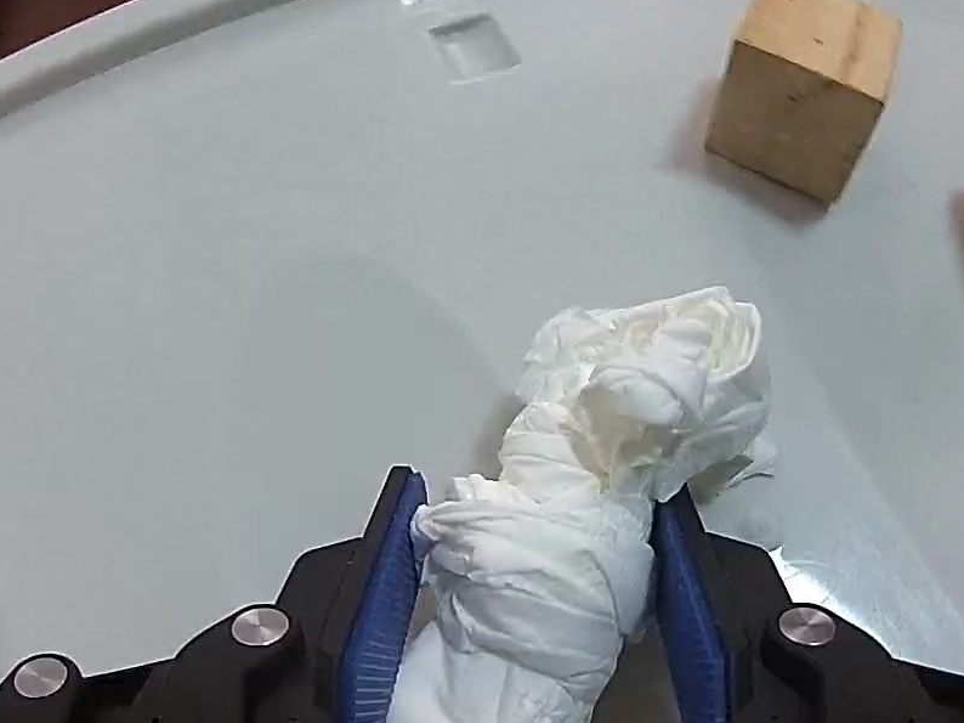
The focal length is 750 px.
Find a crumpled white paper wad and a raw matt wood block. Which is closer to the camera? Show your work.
Crumpled white paper wad: at (593, 492), depth ~ 9.9 cm
Raw matt wood block: at (805, 85), depth ~ 13.6 cm
Compare the depths: 9.9 < 13.6
Closer: crumpled white paper wad
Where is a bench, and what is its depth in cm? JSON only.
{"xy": [71, 371], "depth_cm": 13.9}
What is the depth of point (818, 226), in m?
0.159
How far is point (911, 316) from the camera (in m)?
0.145
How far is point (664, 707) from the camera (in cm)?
10.5
